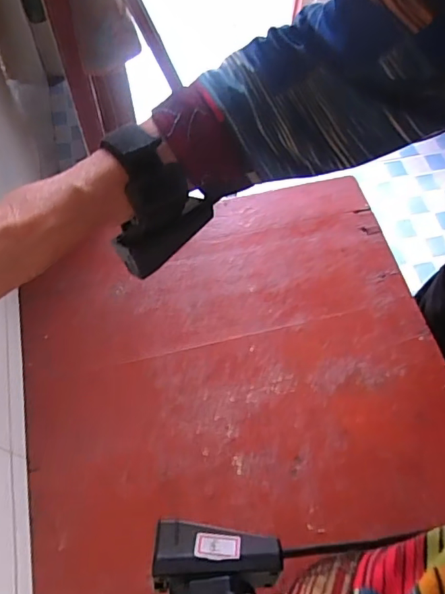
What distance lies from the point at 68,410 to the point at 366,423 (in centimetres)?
42.2

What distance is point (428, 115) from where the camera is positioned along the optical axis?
283mm

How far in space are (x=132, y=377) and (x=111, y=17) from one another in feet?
1.833

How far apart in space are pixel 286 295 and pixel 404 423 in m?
0.253

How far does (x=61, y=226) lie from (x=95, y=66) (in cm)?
61.9

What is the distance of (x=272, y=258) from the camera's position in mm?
828

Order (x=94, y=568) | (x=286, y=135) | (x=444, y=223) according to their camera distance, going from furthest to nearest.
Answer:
(x=444, y=223)
(x=94, y=568)
(x=286, y=135)

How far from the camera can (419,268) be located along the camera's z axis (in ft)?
4.528

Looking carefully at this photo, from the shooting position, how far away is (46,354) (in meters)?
0.754

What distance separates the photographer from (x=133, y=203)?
289 millimetres

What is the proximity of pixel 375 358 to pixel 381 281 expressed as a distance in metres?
0.131

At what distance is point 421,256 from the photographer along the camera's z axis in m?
1.453

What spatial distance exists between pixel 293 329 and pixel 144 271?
476mm

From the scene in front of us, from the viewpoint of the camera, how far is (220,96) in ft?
0.923

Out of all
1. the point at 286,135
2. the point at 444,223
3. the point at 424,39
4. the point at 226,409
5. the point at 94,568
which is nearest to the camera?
the point at 424,39

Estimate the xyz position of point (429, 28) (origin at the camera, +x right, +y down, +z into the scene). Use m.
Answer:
(0.103, -0.134, 0.228)

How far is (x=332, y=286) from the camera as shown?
2.673ft

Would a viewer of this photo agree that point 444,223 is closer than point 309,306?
No

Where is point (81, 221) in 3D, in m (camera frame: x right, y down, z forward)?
(-0.079, -0.043, 0.276)

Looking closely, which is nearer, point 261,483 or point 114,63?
point 261,483

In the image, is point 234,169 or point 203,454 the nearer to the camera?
point 234,169

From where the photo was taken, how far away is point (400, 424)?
729 mm

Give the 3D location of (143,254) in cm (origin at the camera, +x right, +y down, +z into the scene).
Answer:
(-5.4, -3.0, 33.8)
